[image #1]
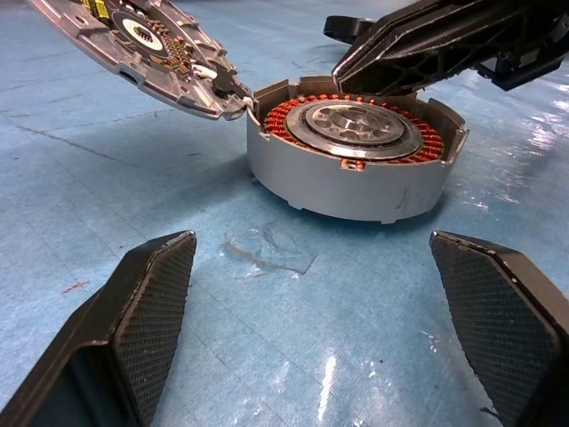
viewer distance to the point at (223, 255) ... 0.122 metres
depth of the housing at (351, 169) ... 0.115 metres
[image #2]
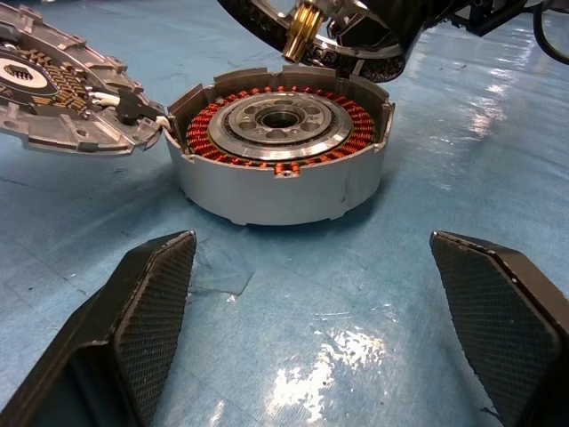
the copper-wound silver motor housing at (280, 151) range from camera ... 0.129 metres
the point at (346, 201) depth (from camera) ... 0.131 metres
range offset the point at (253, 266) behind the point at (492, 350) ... 0.053 metres
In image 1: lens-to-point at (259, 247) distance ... 0.127 metres
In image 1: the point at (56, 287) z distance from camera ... 0.103 metres
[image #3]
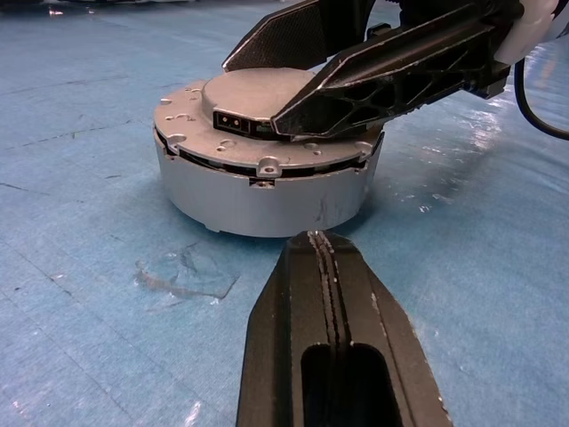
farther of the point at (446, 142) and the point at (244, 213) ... the point at (446, 142)
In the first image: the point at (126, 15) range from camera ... 0.123 metres
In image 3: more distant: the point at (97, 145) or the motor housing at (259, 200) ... the point at (97, 145)
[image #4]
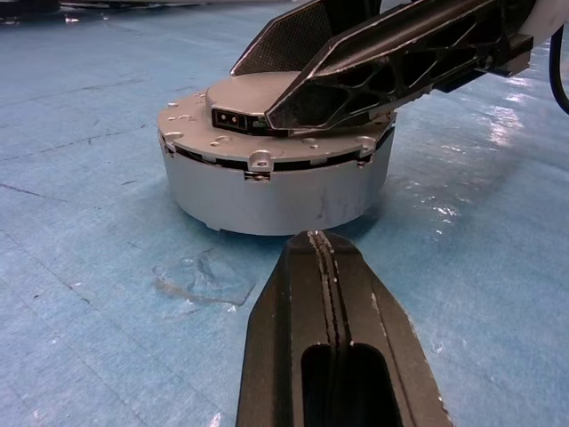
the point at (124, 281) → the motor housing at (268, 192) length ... 0.056 metres
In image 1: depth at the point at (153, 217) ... 0.132 metres
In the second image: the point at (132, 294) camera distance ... 0.066 metres
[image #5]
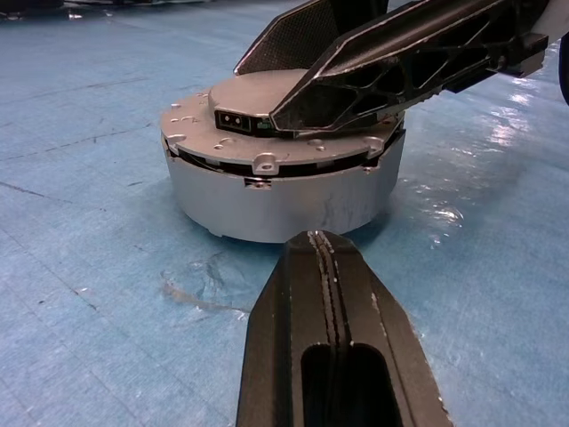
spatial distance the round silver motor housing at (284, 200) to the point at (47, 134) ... 0.166 metres
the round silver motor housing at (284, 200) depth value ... 0.109 metres
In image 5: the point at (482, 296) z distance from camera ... 0.119 metres
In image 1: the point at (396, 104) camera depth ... 0.170 metres
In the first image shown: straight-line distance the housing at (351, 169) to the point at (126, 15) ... 0.098 metres
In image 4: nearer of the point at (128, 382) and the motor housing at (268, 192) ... the point at (128, 382)
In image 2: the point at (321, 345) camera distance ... 0.104 metres
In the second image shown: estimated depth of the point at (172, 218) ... 0.142 metres
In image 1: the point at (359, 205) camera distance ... 0.123 metres
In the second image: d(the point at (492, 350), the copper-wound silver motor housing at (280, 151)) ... 0.089 metres
